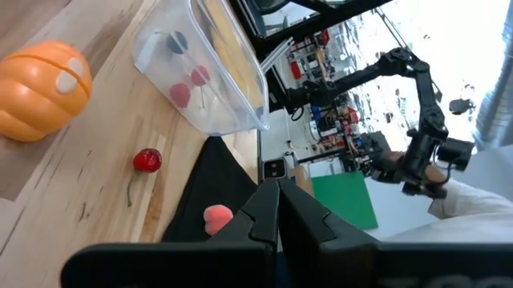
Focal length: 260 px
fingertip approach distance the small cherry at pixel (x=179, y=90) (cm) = 18.5
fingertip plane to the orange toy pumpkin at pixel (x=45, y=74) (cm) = 5.3
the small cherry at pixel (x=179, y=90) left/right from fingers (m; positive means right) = -0.096
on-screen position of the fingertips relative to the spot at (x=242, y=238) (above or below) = above
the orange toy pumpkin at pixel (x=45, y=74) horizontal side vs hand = left
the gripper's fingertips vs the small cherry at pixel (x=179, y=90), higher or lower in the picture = lower
